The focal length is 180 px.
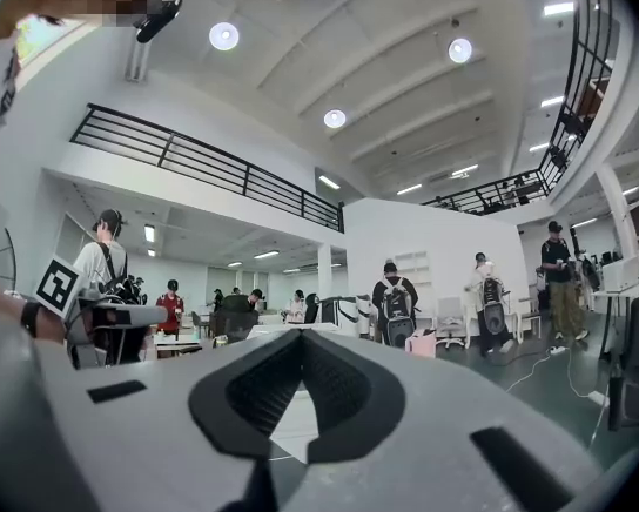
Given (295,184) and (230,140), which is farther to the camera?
(295,184)

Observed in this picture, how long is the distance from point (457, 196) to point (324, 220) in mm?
4585

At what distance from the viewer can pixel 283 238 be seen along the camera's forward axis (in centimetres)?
465.1

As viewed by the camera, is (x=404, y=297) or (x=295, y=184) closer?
(x=404, y=297)

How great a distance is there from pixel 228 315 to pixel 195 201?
184.8 cm

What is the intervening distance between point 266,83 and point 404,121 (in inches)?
173.98

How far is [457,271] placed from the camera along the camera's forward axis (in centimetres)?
321.9

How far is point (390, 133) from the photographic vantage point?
16.858 ft

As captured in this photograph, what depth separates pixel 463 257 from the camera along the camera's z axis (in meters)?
3.172

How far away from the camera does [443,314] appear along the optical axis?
3.280 meters

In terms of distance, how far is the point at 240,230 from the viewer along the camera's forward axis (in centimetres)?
383.3

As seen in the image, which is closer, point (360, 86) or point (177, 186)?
point (177, 186)

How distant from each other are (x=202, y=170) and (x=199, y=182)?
1.325ft

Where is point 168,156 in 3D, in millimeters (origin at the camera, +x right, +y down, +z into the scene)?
(-2471, -1618, 2040)

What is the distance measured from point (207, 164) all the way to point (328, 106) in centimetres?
404.9

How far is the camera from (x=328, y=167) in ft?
17.361

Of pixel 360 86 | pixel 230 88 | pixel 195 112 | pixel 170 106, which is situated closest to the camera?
pixel 170 106

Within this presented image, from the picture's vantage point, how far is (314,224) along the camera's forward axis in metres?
4.174

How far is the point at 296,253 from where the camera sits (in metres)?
5.931

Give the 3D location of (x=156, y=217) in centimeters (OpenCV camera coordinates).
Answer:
(-337.5, -74.6, 275.2)

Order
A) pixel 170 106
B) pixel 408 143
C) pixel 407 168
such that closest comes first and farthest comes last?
pixel 170 106
pixel 408 143
pixel 407 168

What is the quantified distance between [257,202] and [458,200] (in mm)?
5884

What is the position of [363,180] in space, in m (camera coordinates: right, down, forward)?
(1.888, -3.135, 6.953)
